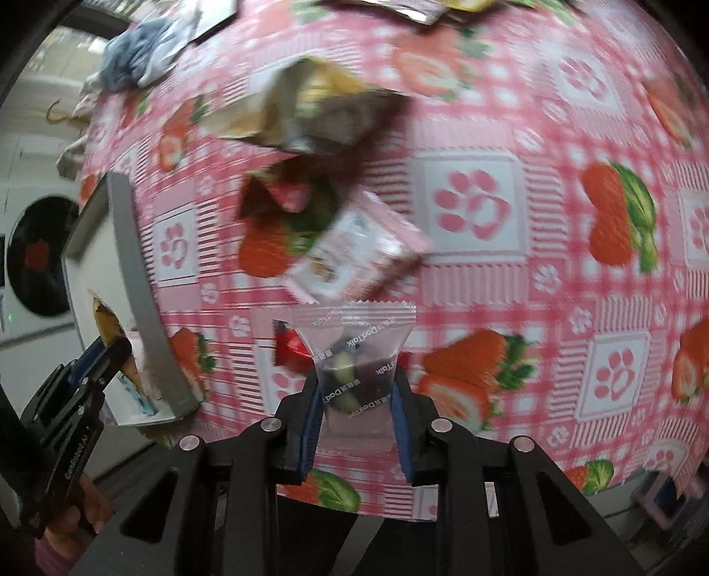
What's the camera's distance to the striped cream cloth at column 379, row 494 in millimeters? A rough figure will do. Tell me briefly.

I can't spot any striped cream cloth.

